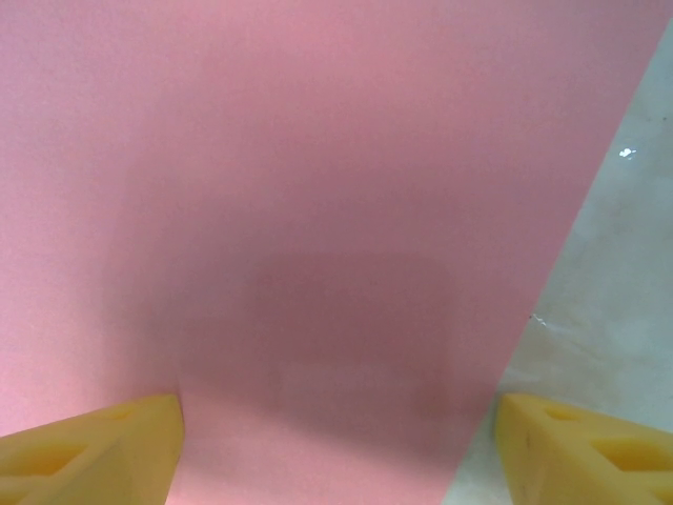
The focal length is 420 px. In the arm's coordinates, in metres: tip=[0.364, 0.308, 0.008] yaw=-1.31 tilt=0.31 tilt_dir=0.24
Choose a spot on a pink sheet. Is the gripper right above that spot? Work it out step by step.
Pink sheet: pixel (317, 158)
Going straight down, the gripper lands at: (339, 413)
Offset right in the picture ≈ -0.004 m
Offset up in the picture ≈ 0.056 m
Picture right, in the arm's axes = (cos(yaw), sin(yaw)) = (cos(-1.31), sin(-1.31)) = (0.258, -0.966)
Picture up, in the arm's axes = (-sin(yaw), cos(yaw)) = (0.966, 0.258)
Move = offset right · picture right + offset up · picture up = -0.004 · (0.258, -0.966) + 0.056 · (0.966, 0.258) = (0.053, 0.018) m
Goal = tip + move = (0.364, 0.308) + (0.053, 0.018) = (0.417, 0.326) m
Distance to move = √(0.053² + 0.018²) = 0.056 m
Lined up (within 0.02 m)? 0.056 ≥ 0.02, so no
